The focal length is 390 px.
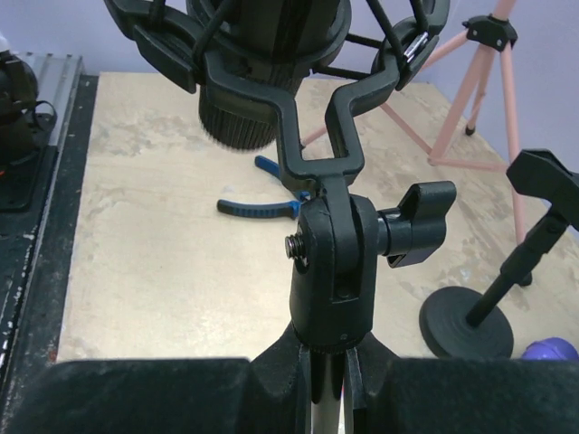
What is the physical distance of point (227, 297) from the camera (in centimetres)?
43.9

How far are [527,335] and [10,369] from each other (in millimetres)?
540

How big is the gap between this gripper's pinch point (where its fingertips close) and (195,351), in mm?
284

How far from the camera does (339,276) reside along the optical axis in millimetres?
88

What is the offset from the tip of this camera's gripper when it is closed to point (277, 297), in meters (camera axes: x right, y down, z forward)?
(-0.027, 0.052, 0.300)

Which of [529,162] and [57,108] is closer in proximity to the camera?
[529,162]

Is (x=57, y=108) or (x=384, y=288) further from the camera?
(x=57, y=108)

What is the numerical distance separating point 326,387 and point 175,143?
0.572m

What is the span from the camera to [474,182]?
65.0 cm

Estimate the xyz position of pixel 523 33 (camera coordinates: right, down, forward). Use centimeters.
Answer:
(42.1, -33.3, 66.1)

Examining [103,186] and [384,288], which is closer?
[384,288]

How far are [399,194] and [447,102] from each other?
382mm

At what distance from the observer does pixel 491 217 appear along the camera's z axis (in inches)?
23.16

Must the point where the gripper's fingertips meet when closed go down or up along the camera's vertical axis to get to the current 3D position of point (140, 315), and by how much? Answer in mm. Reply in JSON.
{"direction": "down", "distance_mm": 62}

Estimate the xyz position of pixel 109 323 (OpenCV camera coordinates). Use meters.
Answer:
(-0.175, 0.105, 0.406)

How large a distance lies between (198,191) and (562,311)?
0.509m

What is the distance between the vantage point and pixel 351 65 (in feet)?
2.827

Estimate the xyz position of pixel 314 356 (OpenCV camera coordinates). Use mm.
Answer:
(6, 35, 98)

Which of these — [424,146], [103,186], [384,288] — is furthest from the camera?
[424,146]

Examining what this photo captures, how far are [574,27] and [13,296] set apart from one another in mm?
825

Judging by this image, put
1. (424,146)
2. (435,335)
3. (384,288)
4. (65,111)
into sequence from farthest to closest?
1. (65,111)
2. (424,146)
3. (384,288)
4. (435,335)

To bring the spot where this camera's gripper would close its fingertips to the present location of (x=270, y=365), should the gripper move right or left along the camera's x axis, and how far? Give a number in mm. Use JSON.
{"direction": "left", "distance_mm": 19}

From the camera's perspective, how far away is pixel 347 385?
0.278 ft

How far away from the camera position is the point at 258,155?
24.53 inches

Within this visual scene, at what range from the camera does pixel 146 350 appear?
38.9 centimetres

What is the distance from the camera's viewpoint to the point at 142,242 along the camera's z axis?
48.0 cm

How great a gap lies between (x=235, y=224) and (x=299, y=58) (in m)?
0.403
